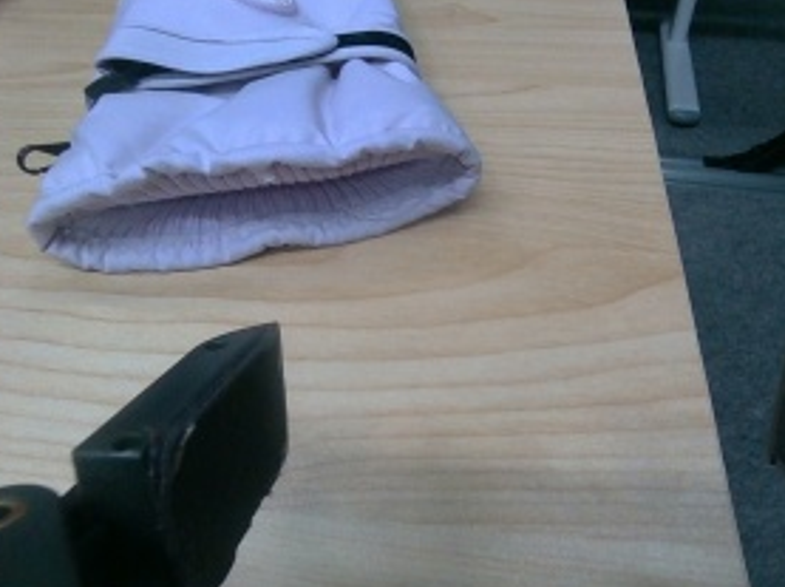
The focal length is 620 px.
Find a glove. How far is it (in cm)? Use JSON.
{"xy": [270, 137], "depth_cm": 15.9}
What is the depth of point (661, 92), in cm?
148.3
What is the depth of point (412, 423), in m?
0.138
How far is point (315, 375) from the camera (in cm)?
14.7
